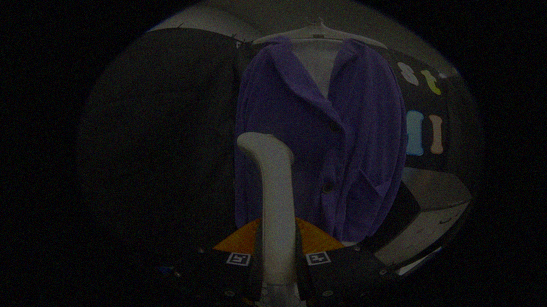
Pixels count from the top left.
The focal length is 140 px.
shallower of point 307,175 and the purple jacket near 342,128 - The purple jacket near 342,128
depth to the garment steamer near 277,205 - 4.5 inches
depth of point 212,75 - 25.5 inches
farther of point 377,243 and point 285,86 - Point 377,243
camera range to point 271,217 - 4.3 inches
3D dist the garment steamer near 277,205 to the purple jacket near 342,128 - 6.5 inches
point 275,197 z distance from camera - 4.7 inches
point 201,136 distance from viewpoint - 27.6 inches
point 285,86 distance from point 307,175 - 7.6 inches
